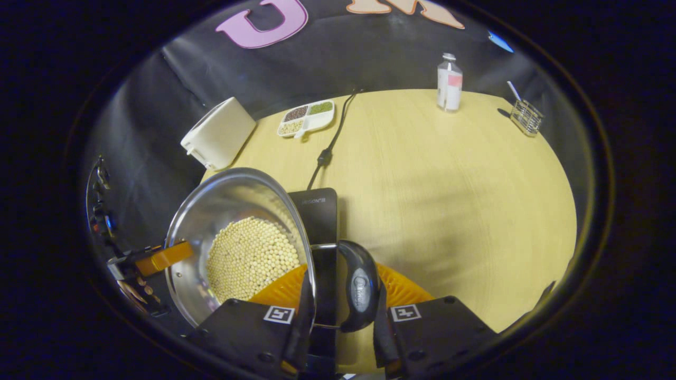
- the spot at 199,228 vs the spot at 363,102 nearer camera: The spot at 199,228
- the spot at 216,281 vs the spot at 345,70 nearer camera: The spot at 216,281
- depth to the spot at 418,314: 5.5 centimeters
